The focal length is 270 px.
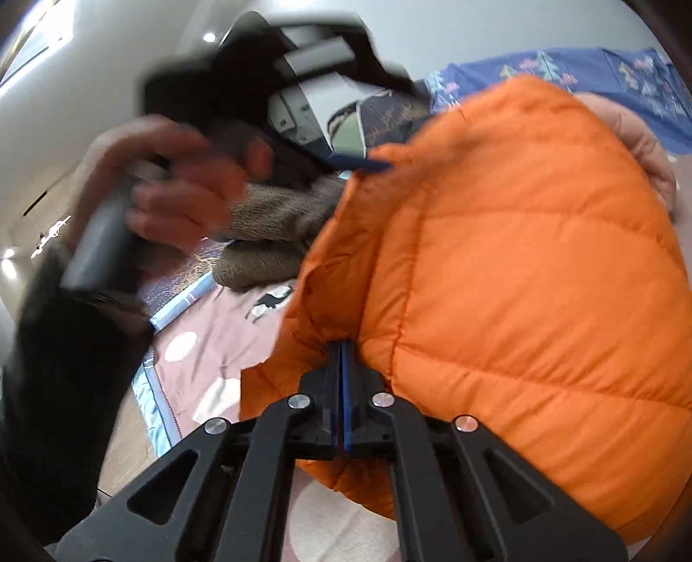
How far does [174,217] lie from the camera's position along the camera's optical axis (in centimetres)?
10.1

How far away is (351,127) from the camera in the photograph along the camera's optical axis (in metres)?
1.39

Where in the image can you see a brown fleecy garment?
(277, 234)

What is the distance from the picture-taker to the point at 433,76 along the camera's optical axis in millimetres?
946

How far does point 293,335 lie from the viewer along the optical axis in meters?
0.13

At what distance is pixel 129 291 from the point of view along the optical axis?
3.41 inches

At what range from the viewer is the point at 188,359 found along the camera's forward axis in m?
0.37

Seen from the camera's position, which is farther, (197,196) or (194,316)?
(194,316)

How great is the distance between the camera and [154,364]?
0.40 metres

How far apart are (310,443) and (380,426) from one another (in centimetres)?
2.3

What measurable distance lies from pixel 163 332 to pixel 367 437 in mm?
578

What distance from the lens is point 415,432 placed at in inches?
2.56

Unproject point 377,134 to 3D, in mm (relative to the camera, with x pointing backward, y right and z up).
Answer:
(-1287, 191, 802)

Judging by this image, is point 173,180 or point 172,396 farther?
point 172,396

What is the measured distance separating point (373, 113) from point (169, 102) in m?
1.46

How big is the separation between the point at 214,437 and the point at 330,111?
78.76 inches

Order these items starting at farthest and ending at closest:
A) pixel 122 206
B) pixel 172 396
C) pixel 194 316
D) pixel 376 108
pixel 376 108, pixel 194 316, pixel 172 396, pixel 122 206

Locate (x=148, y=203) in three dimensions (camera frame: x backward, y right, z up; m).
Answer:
(-0.094, -0.088, 0.035)
